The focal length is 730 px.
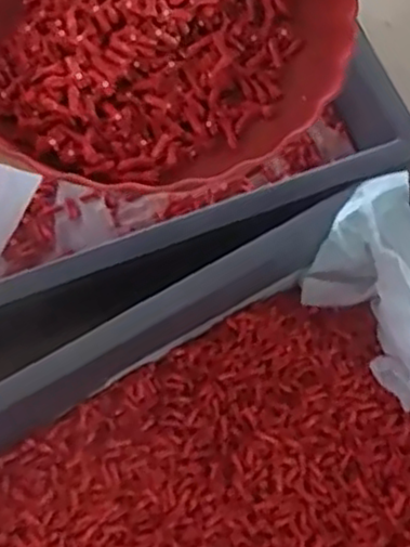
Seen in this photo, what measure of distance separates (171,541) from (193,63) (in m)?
0.396

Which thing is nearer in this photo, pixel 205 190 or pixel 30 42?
pixel 30 42

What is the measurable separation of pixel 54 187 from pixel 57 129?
11.21 inches

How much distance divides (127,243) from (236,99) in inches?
7.39

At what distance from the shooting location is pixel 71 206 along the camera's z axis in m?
0.715

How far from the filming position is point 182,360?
2.148 ft

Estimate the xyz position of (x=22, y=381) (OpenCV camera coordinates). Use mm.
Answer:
(-138, 81, 580)

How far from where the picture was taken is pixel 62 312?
66.7cm

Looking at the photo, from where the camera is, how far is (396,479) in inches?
24.60

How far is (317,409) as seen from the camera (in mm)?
654

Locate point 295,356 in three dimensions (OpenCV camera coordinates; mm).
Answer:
(82, 74, 659)

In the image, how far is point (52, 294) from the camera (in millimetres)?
620

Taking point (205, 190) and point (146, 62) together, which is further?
point (205, 190)

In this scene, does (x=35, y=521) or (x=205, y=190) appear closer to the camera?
(x=35, y=521)

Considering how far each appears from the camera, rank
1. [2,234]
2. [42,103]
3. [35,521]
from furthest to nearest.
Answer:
[2,234], [35,521], [42,103]

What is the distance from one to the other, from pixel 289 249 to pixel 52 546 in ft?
1.007

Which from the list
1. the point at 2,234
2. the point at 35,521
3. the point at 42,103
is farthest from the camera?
the point at 2,234

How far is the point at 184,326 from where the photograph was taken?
2.049 ft

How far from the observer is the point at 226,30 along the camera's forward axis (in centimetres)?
46.9

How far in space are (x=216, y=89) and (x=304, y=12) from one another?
0.089m

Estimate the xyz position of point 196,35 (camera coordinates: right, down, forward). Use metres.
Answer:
(-0.006, -0.157, 0.469)

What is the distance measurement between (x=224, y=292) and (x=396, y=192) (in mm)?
173

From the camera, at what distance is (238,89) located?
47.3 centimetres
